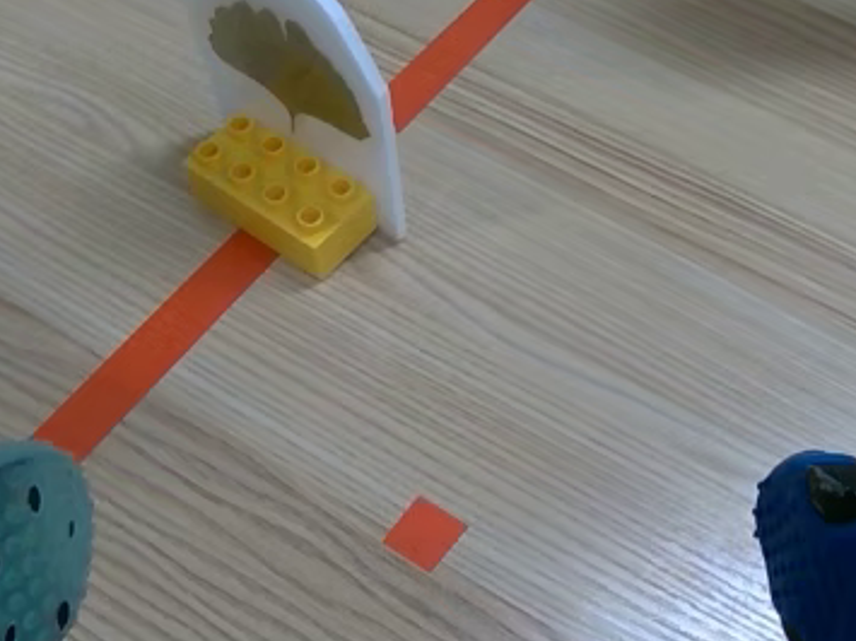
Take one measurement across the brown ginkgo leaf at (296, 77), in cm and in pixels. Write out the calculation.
True size ~ 5.8 cm
Opposite edges: (224, 5), (357, 138)
Size in pixels = sqrt((357 - 224)**2 + (138 - 5)**2) = 188 px
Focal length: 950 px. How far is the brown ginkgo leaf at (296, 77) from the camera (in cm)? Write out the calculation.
Depth = focal length * true size / size in pixels = 950 * 5.8 / 188 = 29.3 cm
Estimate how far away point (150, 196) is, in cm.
35.7
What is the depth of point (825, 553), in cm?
10.3
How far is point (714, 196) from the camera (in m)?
0.380
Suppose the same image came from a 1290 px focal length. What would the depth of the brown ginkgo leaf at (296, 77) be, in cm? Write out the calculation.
Depth = focal length * true size / size in pixels = 1290 * 5.8 / 188 = 39.8 cm
